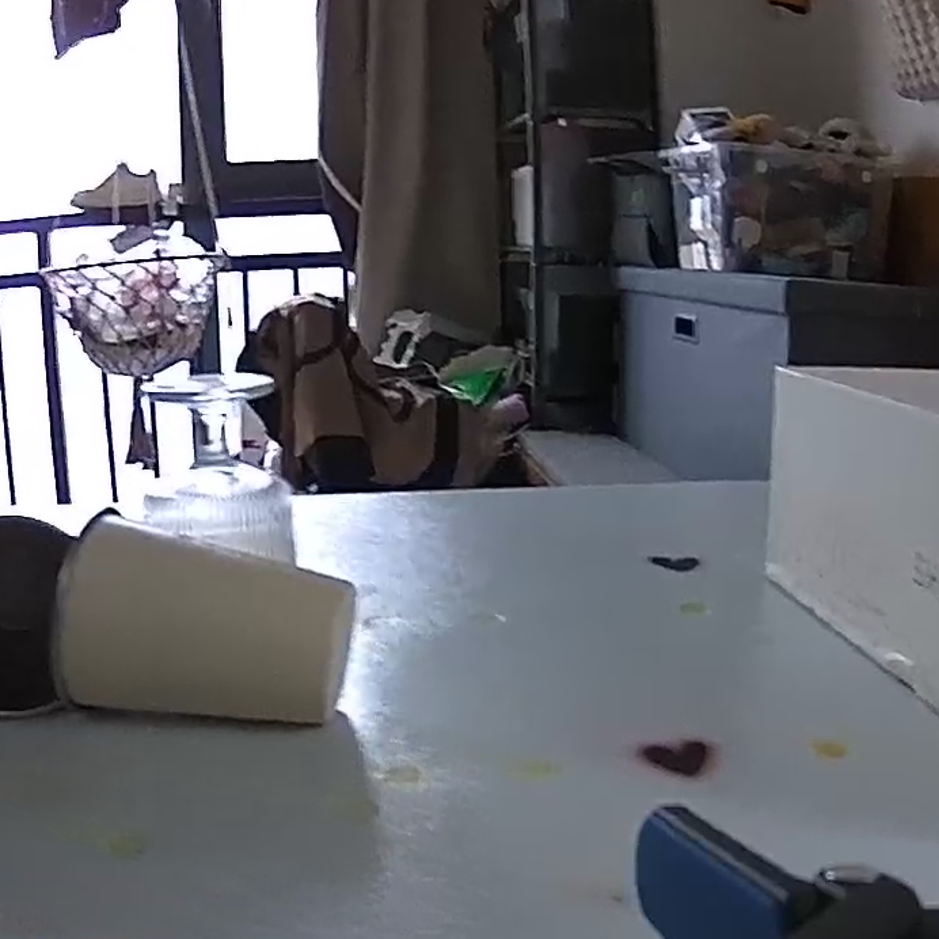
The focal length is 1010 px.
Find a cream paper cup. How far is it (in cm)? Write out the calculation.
Pixel: (163, 626)
Edge pixels: (56, 602), (347, 654)
Size in pixels = √((347 − 56)² + (654 − 602)²) = 296 px
Physical size ≈ 10.6 cm
Distance = focal length × physical size ÷ size in pixels = 1010 × 10.6 ÷ 296 = 36.2 cm
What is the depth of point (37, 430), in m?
2.699
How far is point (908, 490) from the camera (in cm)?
36.3
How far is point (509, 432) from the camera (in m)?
1.984
